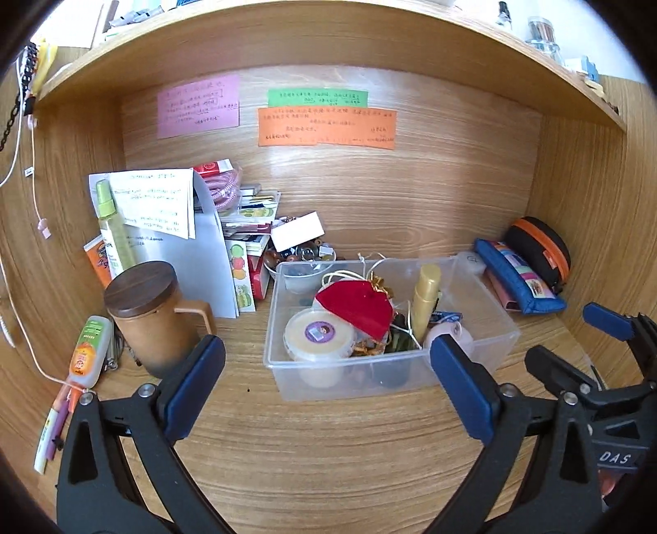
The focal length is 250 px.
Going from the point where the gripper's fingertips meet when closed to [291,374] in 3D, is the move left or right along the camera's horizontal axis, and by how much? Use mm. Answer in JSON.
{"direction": "left", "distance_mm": 31}

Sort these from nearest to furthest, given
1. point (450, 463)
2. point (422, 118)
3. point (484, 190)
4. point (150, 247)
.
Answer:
point (450, 463) → point (150, 247) → point (422, 118) → point (484, 190)

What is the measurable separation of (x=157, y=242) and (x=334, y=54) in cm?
34.7

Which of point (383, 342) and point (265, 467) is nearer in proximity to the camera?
point (265, 467)

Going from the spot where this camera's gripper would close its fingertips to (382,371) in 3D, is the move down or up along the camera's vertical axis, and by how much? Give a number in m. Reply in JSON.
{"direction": "down", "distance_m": 0.057}

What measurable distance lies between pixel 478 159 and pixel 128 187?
52.1 centimetres

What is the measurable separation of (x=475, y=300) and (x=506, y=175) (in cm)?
27.4

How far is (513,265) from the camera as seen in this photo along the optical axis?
1.110ft

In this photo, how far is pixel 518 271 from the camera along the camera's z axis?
32.7cm

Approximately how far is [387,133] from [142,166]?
0.41 metres

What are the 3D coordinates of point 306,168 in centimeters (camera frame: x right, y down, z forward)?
(-3.3, -14.9, 36.4)

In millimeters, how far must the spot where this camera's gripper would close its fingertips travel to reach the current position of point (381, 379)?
119

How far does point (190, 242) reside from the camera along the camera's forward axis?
27.7 centimetres

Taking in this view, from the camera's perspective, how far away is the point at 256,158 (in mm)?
349

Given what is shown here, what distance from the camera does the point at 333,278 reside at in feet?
0.98

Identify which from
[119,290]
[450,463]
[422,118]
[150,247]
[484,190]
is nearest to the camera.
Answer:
[450,463]

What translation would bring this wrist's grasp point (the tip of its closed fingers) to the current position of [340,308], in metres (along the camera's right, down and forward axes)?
(0.011, 0.006, 0.109)

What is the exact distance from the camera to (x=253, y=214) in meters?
0.30

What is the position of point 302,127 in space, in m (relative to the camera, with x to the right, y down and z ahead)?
(-0.039, -0.202, 0.330)

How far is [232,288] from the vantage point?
315 millimetres

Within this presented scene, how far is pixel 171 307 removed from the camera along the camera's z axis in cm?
20.8

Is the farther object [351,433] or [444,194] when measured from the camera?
[444,194]

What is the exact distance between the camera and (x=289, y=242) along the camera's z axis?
1.125 feet

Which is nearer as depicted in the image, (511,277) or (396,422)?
(396,422)

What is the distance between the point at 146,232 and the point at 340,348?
0.28 metres

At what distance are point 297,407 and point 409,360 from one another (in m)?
0.12

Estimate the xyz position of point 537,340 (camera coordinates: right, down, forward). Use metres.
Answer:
(0.322, 0.115, 0.277)
